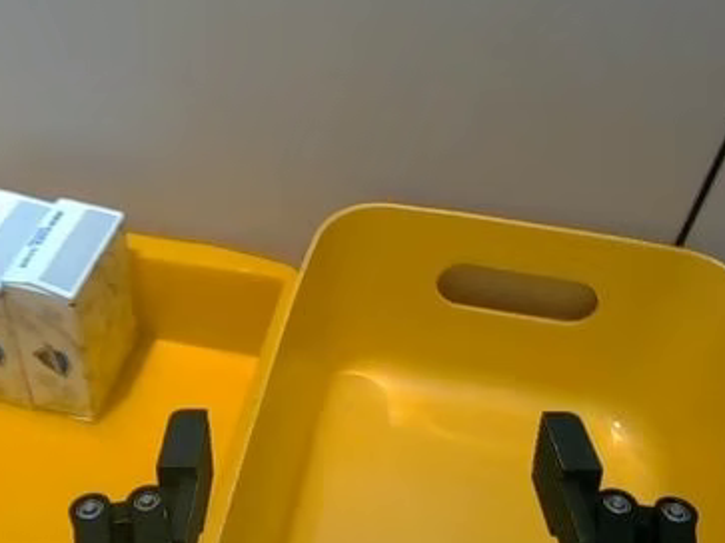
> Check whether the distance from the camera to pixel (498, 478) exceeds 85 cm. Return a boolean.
false
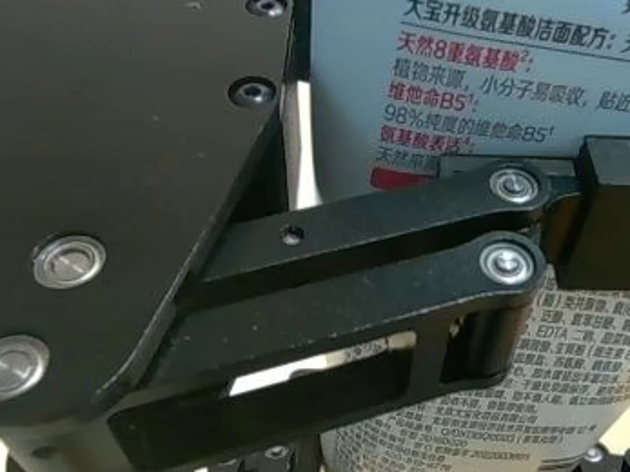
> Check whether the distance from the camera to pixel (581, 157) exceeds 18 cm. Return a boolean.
false
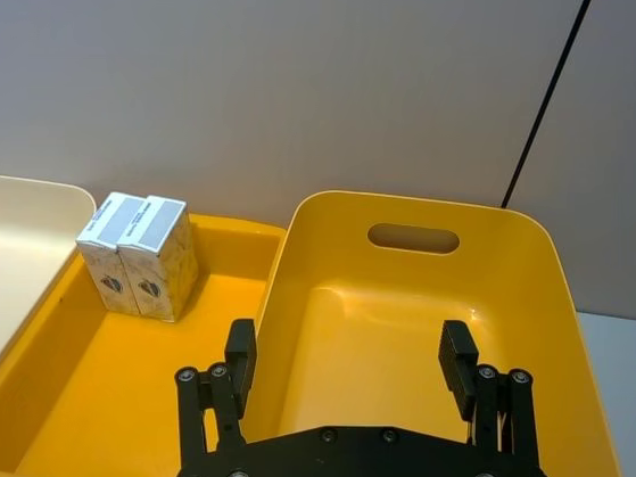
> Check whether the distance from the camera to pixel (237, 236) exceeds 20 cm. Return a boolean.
true
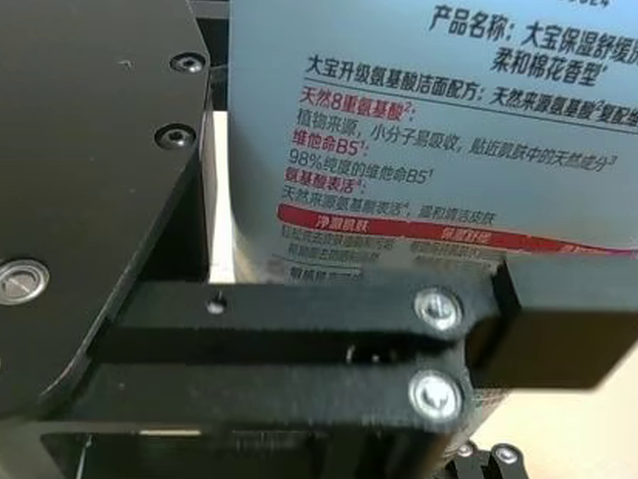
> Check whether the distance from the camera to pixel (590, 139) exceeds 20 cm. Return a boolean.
false
